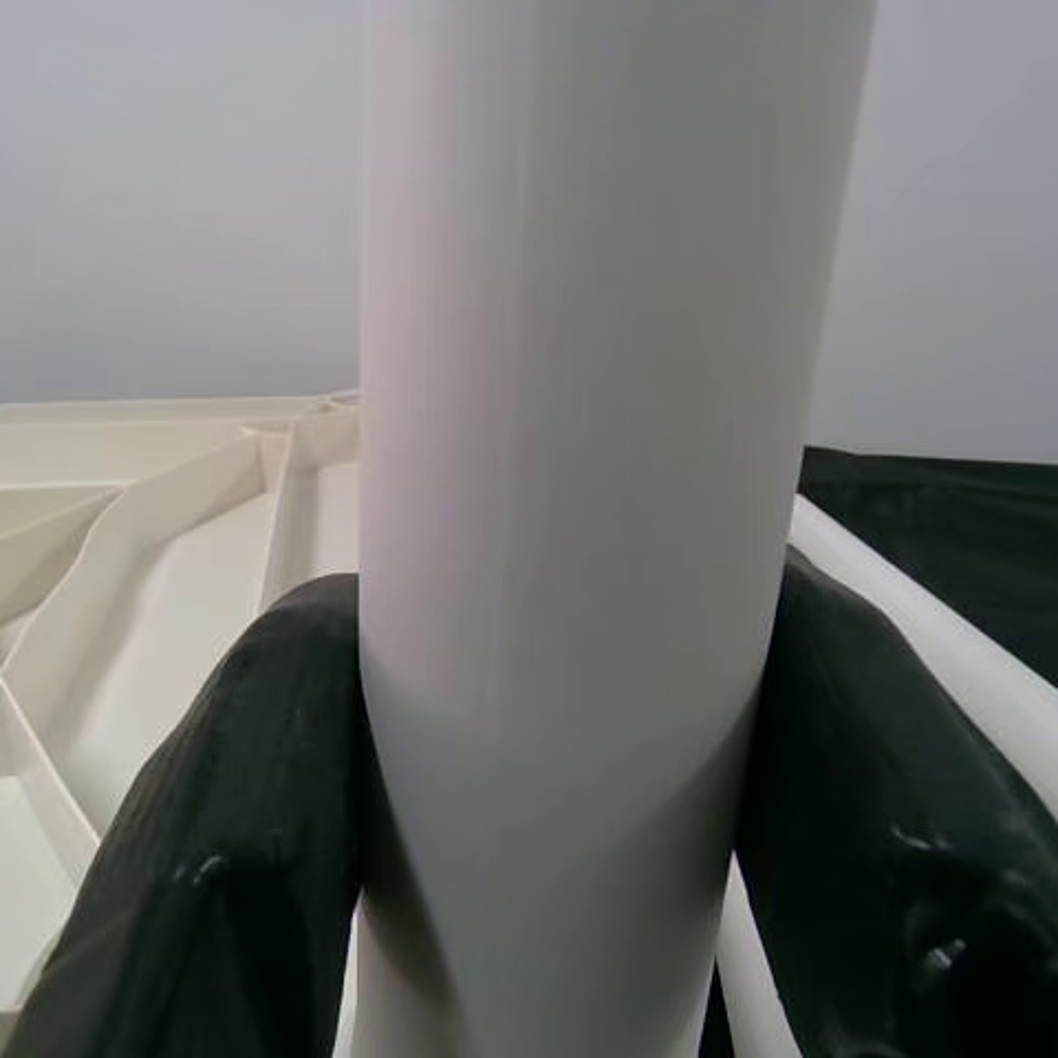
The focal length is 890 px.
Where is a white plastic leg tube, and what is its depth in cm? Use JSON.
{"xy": [602, 177], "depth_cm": 5.5}
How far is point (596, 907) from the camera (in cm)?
6.8
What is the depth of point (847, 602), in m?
0.072
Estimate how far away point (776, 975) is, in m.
0.070
